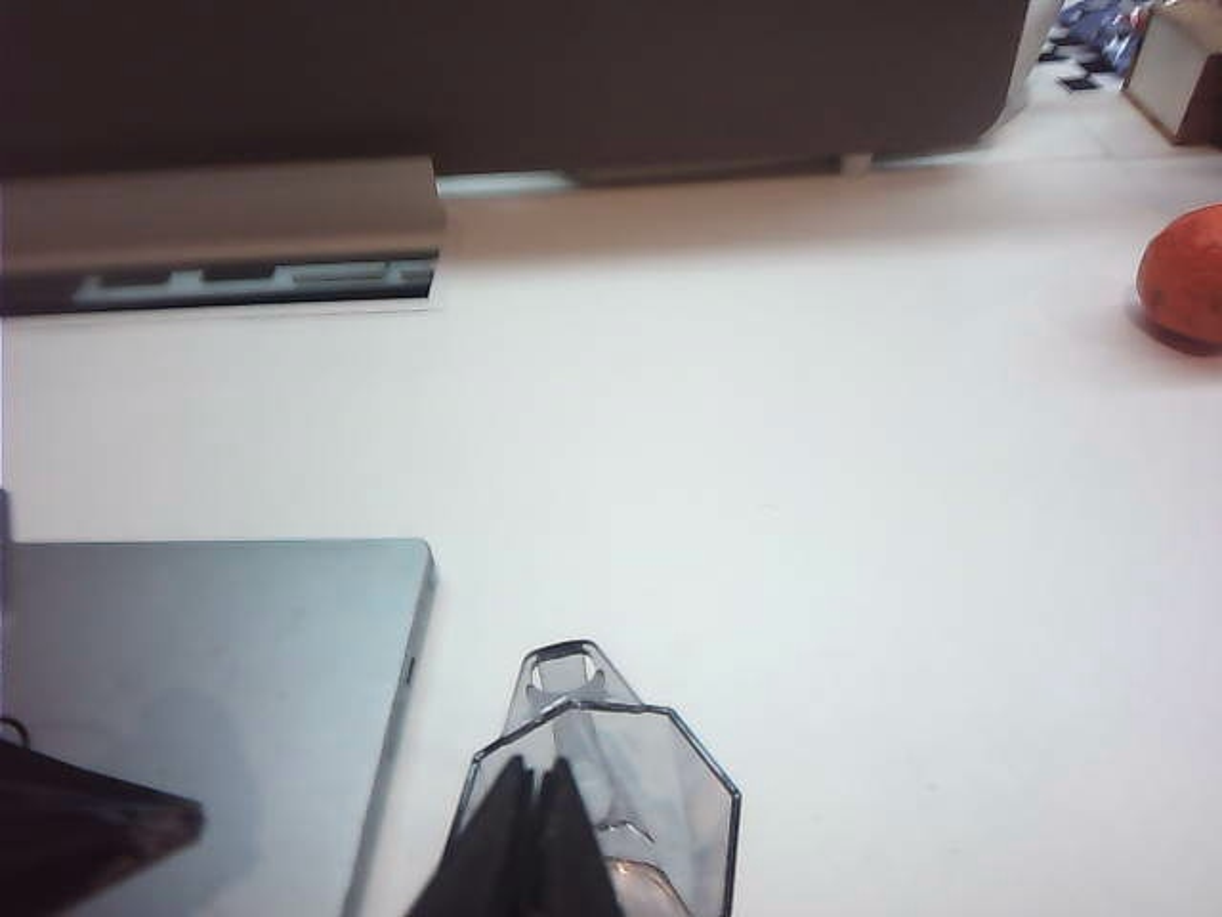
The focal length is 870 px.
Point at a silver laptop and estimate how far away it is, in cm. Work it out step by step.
Position in the image: (231, 677)
Endpoints: (29, 728), (396, 728)
Apparent size = 396 - 29 = 367 px
Physical size ~ 14.9 cm
Distance = focal length * physical size / apparent size = 870 * 14.9 / 367 = 35.3 cm
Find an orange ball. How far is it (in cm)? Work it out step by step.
Position in the image: (1180, 266)
Endpoints: (1179, 216), (1179, 333)
Apparent size = 333 - 216 = 117 px
Physical size ~ 6.7 cm
Distance = focal length * physical size / apparent size = 870 * 6.7 / 117 = 49.8 cm
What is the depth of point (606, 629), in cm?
39.8
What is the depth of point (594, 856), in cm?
8.0
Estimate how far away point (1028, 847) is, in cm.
32.4
